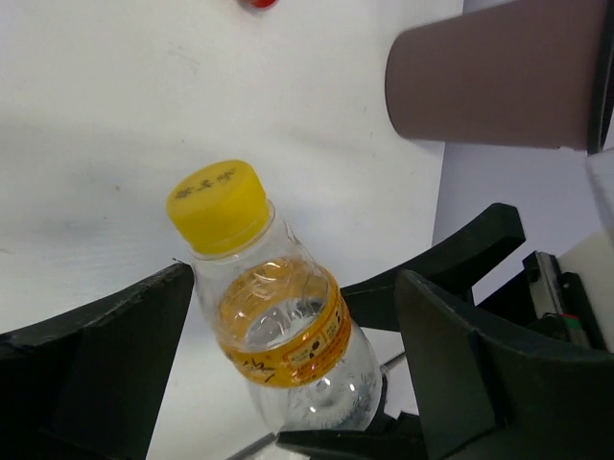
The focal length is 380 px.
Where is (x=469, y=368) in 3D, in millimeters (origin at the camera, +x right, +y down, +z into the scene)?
(36, 30, 82)

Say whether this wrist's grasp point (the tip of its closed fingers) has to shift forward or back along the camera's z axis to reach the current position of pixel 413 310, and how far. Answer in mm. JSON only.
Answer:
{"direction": "back", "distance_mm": 25}

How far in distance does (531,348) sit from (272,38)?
358mm

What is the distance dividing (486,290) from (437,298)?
686 mm

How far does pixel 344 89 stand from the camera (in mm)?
450

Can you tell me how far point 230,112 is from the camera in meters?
0.33

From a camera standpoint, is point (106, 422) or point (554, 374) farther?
point (106, 422)

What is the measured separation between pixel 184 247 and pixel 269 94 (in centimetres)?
16.6

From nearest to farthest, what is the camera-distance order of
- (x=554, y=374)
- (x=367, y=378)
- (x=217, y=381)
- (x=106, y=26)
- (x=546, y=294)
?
(x=554, y=374)
(x=546, y=294)
(x=367, y=378)
(x=106, y=26)
(x=217, y=381)

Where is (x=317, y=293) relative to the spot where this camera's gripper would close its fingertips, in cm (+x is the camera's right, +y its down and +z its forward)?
(1.0, 0.8, 0.5)

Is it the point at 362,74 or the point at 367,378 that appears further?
the point at 362,74

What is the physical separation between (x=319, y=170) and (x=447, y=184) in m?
0.41

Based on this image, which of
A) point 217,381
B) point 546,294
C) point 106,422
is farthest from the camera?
point 217,381

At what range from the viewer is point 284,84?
0.37m

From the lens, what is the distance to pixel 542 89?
391mm

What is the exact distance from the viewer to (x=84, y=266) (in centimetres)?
25.8

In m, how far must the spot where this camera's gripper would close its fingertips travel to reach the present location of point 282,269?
0.004

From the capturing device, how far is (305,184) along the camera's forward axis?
42.1 cm

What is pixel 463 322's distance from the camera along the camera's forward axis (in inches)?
3.53

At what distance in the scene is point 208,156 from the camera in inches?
12.64

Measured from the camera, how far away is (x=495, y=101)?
42.8cm

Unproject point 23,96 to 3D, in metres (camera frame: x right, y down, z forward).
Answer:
(-0.166, -0.081, 0.219)

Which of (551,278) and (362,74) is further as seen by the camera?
(362,74)

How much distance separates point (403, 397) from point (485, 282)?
27.2cm

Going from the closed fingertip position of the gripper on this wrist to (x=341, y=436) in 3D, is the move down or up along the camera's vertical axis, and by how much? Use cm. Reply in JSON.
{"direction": "down", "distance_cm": 6.9}

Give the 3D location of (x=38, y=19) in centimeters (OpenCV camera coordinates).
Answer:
(-15.7, -12.5, 21.9)
